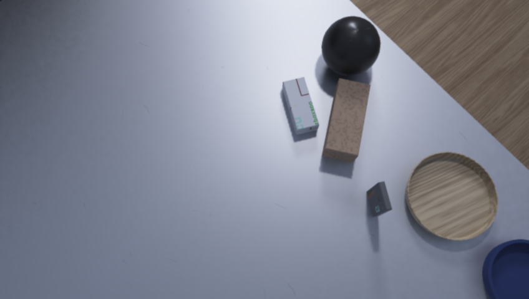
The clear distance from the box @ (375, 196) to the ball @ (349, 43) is 134 millimeters.
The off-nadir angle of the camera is 17 degrees.
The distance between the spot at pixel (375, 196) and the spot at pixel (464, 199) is 111 millimeters.
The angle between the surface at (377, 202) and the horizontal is 90 degrees.
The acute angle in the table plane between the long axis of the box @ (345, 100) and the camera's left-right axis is 77 degrees.
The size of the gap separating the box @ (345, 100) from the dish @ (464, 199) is 63 millimeters.
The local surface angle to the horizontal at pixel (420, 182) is 0 degrees.
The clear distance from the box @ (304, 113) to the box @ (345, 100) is 11 millimeters.
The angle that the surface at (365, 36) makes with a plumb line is 69 degrees.
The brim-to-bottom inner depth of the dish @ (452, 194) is 12 millimeters.
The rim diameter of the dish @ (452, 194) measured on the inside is 97 millimeters.
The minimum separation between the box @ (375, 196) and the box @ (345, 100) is 37 millimeters.
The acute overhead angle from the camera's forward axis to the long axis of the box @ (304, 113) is 15 degrees.
